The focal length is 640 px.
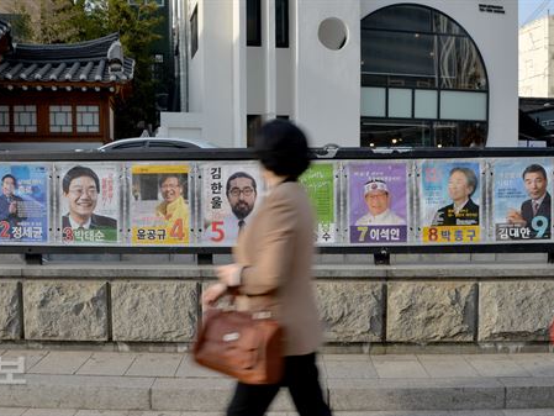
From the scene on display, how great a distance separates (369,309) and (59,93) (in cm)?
1185

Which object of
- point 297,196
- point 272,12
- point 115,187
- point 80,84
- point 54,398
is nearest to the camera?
point 297,196

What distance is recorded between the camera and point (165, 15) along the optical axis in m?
35.7

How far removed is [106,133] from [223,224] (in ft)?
35.5

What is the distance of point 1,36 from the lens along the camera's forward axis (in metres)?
15.3

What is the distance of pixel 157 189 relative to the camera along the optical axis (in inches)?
210

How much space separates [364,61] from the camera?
20.8 m

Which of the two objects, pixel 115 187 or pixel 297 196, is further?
pixel 115 187

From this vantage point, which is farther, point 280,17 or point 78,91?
point 280,17

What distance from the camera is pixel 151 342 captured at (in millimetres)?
5310

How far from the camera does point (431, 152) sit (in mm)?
5295

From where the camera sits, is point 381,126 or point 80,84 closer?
point 80,84

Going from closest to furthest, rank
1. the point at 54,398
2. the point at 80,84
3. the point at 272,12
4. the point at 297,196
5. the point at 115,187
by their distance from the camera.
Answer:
the point at 297,196 → the point at 54,398 → the point at 115,187 → the point at 80,84 → the point at 272,12

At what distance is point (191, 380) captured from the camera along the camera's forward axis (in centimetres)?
464

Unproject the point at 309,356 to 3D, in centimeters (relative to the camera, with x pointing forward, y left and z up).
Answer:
(275, -14, -64)

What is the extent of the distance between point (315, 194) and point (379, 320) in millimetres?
1161

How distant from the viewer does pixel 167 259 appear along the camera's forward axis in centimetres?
587

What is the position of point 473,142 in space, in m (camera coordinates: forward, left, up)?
(22.15, -6.76, 2.26)

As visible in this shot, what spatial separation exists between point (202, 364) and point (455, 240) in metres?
3.24

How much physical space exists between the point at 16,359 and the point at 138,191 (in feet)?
5.47

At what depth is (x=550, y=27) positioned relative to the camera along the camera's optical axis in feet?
172

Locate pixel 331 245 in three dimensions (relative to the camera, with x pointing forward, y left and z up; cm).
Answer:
(533, -45, -31)

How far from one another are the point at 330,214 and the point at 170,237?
1356mm
